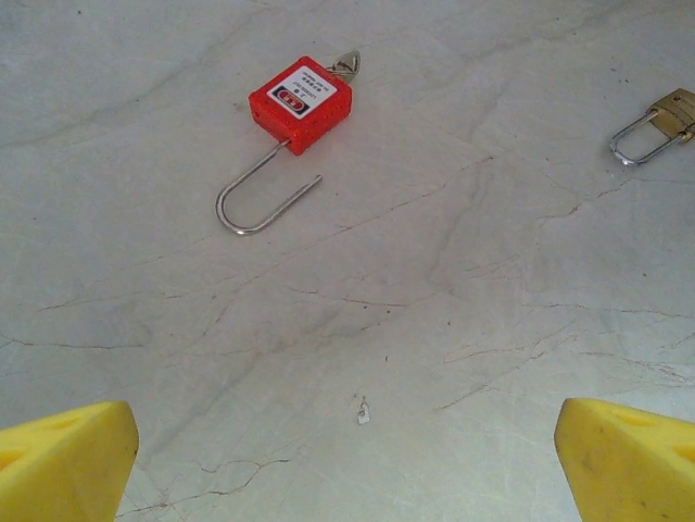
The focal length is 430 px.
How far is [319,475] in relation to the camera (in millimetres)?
176

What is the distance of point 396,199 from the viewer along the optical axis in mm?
233

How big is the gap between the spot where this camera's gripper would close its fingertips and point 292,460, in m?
0.100

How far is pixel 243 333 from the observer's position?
0.200 metres

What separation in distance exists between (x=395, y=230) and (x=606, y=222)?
11.7 cm

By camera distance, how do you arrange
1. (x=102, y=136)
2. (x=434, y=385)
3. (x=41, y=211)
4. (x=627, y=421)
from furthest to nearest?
(x=102, y=136)
(x=41, y=211)
(x=434, y=385)
(x=627, y=421)

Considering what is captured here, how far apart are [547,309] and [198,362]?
170 mm

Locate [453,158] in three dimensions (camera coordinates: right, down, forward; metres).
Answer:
(0.065, -0.060, 0.246)

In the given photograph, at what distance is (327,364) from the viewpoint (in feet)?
0.640

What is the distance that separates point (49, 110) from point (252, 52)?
12.7 cm

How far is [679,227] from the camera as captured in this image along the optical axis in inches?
9.16

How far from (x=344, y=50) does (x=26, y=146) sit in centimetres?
19.9

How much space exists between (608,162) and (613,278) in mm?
76

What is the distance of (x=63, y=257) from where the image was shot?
0.212m

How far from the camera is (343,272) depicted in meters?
0.214

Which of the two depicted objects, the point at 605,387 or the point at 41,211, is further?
the point at 41,211

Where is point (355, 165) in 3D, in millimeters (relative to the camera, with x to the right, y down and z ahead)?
(8, -55, 242)

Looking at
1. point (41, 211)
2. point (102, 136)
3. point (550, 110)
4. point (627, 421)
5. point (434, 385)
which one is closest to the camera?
point (627, 421)

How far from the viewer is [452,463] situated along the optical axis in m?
0.180

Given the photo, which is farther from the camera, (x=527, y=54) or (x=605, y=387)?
(x=527, y=54)

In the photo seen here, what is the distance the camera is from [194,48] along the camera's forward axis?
0.276 metres

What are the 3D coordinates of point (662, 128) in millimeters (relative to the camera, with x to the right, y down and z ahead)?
(198, -82, 260)

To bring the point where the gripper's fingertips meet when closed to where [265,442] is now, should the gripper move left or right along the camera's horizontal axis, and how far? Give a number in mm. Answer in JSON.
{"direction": "left", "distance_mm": 33}

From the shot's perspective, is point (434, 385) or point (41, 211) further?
point (41, 211)

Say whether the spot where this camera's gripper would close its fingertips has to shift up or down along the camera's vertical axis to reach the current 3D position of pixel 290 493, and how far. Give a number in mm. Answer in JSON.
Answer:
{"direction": "down", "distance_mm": 59}

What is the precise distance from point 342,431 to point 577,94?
25.2 cm

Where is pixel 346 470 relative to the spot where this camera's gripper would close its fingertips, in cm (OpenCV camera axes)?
(0.2, 5.2, 8.5)
